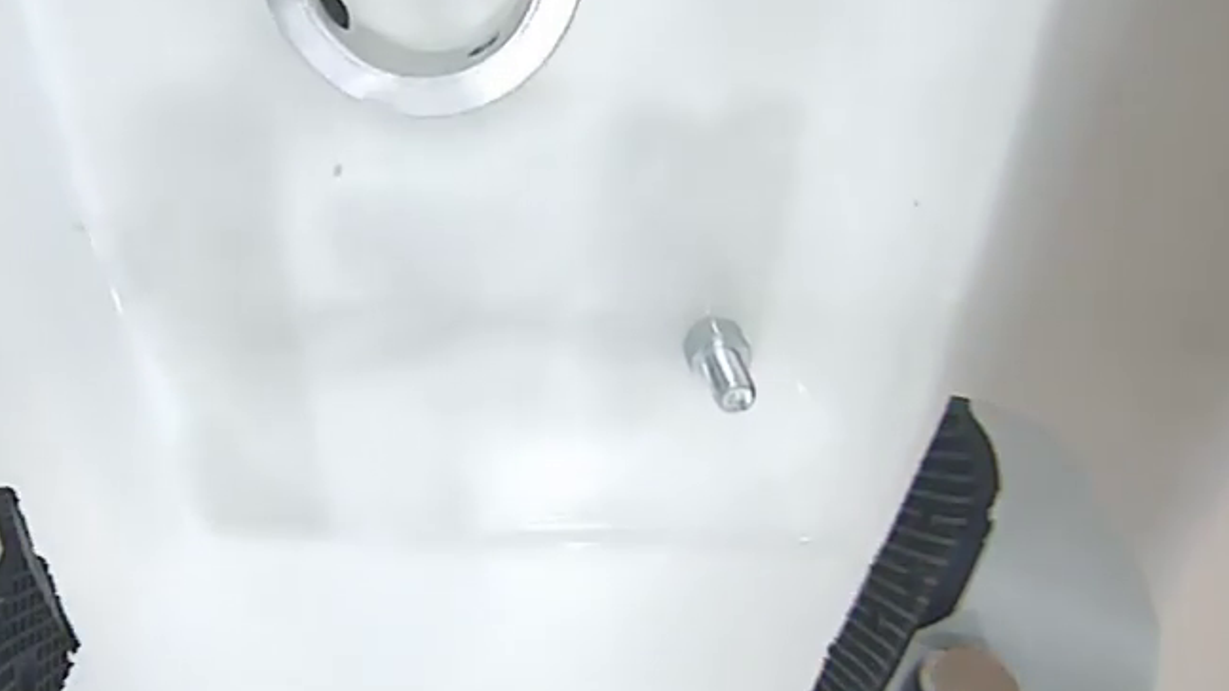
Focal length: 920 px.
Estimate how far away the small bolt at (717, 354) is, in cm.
19.1
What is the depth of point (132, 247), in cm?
18.0
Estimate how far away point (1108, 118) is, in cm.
14.4
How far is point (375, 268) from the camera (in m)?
0.181
